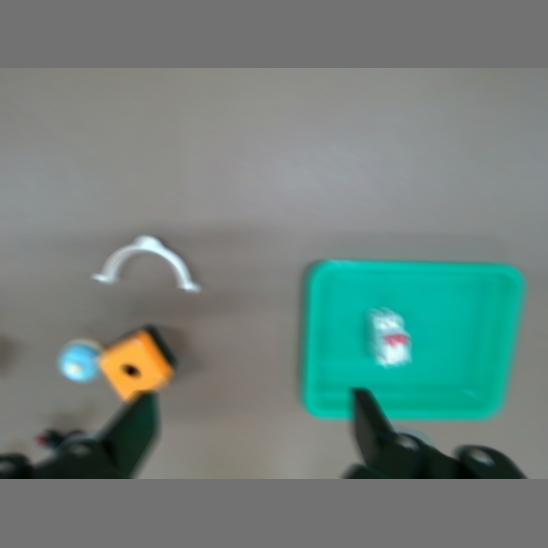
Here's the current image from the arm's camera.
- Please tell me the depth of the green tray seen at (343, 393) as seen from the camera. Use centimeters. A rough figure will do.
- 56 centimetres from the camera.
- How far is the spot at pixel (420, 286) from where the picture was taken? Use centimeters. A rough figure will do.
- It's 53 centimetres away.
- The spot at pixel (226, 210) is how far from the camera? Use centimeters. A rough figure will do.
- The camera is 50 centimetres from the spot at pixel (226, 210).
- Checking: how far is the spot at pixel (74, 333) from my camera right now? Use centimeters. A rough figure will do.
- The spot at pixel (74, 333) sits about 53 centimetres away.
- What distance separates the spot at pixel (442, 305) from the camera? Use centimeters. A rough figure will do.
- 54 centimetres, roughly.
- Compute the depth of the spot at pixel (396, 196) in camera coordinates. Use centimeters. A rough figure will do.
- The camera is 50 centimetres from the spot at pixel (396, 196).
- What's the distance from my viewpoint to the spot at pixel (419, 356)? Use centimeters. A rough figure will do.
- It's 55 centimetres away.
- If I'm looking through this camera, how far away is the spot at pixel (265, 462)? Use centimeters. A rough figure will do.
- About 60 centimetres from the camera.
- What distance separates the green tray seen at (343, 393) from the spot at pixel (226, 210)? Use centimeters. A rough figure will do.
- Roughly 36 centimetres in a straight line.
